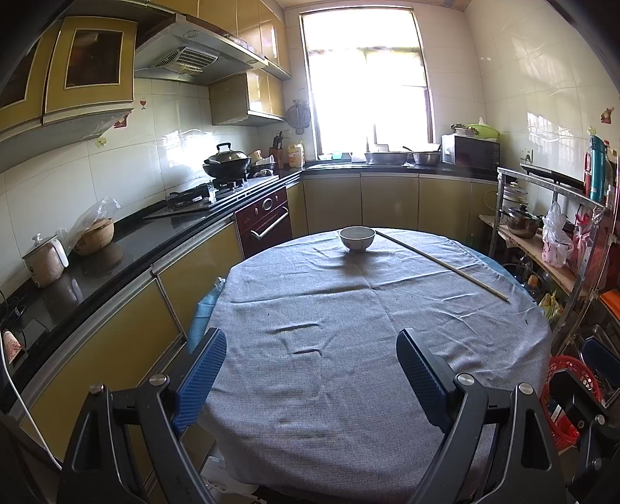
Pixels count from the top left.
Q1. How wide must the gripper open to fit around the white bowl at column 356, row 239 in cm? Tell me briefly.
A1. About 10.1 centimetres.

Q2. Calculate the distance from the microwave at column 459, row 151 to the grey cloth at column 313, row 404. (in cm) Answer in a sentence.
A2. That's roughly 192.8 centimetres.

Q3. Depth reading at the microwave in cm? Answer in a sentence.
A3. I'd estimate 140.6 centimetres.

